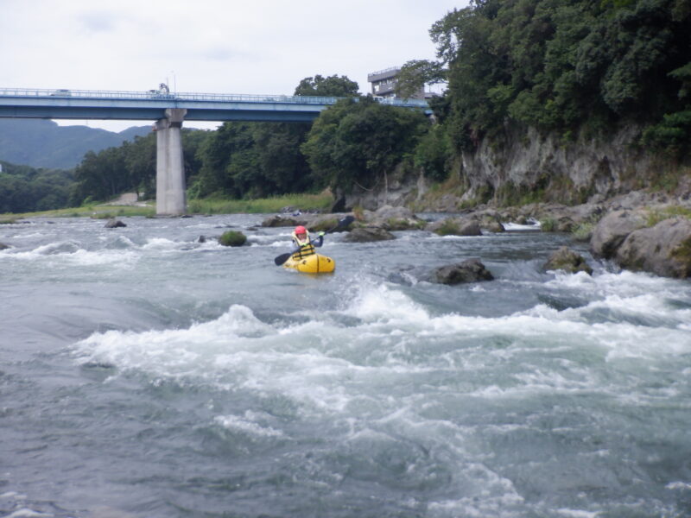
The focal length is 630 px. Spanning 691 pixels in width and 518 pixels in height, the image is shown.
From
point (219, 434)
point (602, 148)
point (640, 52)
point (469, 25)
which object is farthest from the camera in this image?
point (469, 25)

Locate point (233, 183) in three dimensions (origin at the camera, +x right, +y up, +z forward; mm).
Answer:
(-11588, 7830, 65062)

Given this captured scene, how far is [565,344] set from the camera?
716cm

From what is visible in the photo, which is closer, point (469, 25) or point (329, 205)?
point (469, 25)

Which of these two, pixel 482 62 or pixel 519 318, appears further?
pixel 482 62

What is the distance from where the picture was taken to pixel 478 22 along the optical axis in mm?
31625

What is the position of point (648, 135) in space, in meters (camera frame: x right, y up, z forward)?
(11.12, 4.52, 23.06)

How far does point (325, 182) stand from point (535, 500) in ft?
174

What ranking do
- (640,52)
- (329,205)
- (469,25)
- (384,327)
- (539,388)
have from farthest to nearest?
(329,205) > (469,25) > (640,52) > (384,327) > (539,388)

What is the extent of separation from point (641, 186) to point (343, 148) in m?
25.2

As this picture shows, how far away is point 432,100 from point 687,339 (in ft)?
114

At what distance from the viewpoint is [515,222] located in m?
24.8

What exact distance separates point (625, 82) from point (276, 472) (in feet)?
70.9

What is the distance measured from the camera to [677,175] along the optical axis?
22531mm

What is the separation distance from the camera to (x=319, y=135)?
48.2 meters

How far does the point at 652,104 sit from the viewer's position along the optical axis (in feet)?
76.3

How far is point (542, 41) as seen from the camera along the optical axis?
2781 cm

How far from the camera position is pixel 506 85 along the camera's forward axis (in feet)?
103

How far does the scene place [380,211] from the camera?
29609 millimetres

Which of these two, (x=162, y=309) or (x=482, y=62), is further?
(x=482, y=62)

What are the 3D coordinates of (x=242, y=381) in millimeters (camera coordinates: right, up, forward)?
(-994, -1178, 6051)

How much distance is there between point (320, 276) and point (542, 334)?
596cm

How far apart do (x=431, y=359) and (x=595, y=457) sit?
2.53m
